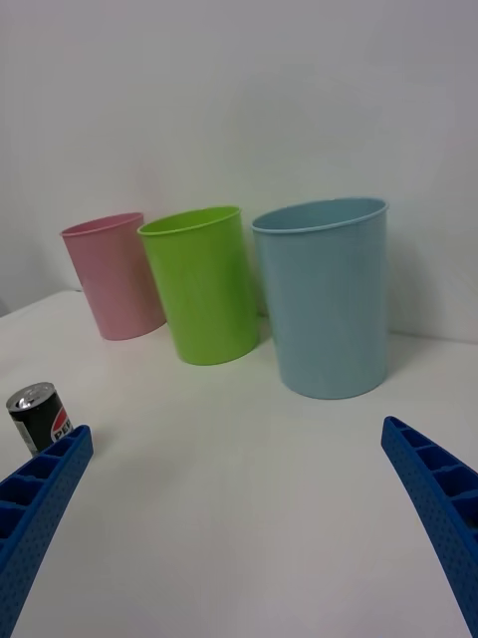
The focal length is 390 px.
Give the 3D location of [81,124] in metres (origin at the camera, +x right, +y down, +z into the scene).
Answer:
(-0.334, -0.430, 0.843)

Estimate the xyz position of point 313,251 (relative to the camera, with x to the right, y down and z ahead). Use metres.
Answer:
(0.081, -0.073, 0.409)

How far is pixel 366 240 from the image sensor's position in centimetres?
41.4

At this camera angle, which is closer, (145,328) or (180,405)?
(180,405)

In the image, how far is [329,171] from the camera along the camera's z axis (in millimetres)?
571

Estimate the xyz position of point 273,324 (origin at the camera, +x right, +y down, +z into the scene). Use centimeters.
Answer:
(5.0, 0.3, 51.0)

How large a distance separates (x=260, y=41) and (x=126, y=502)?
0.622 m

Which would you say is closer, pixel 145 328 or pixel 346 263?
pixel 346 263

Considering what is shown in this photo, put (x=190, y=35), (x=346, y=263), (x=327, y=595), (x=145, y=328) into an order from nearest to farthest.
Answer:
(x=327, y=595) < (x=346, y=263) < (x=190, y=35) < (x=145, y=328)

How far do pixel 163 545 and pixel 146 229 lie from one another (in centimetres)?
45.7

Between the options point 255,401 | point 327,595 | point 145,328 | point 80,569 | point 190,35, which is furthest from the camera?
point 145,328

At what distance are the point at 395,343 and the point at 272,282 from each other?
0.247 meters

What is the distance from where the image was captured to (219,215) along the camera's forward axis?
0.661 m

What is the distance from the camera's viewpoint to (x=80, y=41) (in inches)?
29.26

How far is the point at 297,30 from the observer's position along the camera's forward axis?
517 millimetres

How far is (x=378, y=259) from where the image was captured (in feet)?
1.432

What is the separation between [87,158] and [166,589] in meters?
0.862

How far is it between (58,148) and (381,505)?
989mm

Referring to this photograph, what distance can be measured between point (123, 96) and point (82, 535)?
736mm

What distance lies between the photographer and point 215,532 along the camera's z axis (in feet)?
1.163

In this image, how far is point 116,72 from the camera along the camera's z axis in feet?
2.380

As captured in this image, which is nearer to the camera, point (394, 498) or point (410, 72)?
point (394, 498)

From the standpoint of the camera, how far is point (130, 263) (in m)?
0.736
